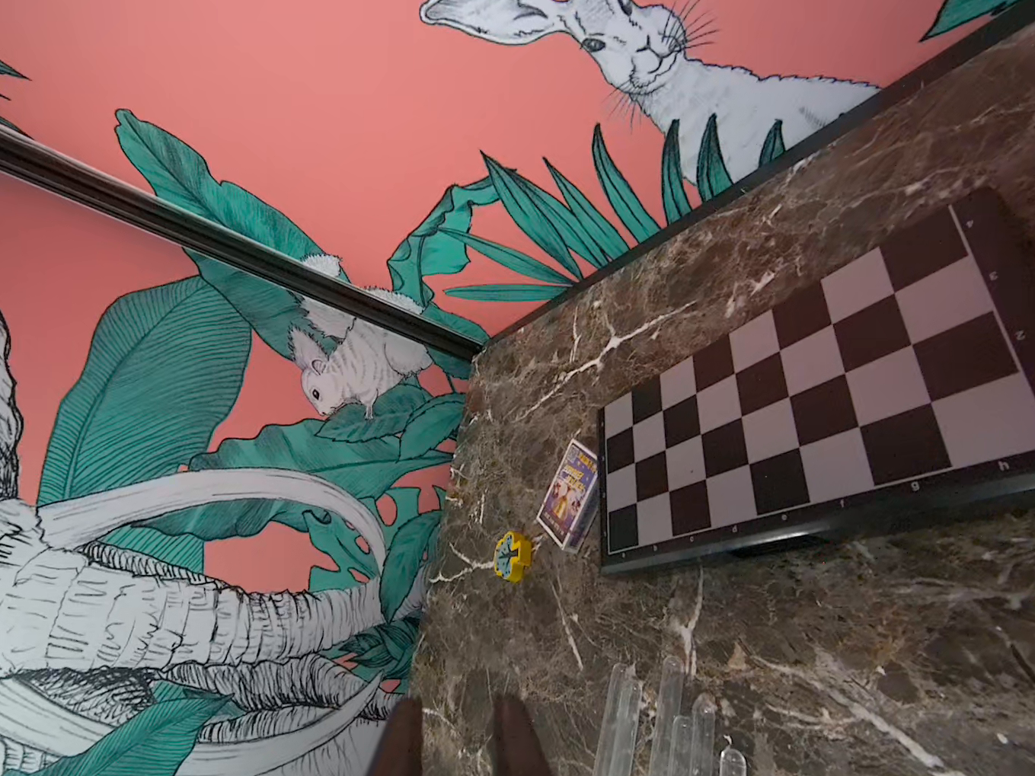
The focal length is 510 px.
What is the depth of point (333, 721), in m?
0.732
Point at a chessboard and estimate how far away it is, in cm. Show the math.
Location: (896, 403)
Endpoints: (820, 281), (866, 532)
Span in the image = √((866 − 820)² + (532 − 281)²) = 255 px
Real span ≈ 14.3 cm
Distance = focal length × real span ÷ span in the image = 510 × 14.3 ÷ 255 = 28.6 cm
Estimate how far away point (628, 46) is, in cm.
39.1
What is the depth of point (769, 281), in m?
0.384
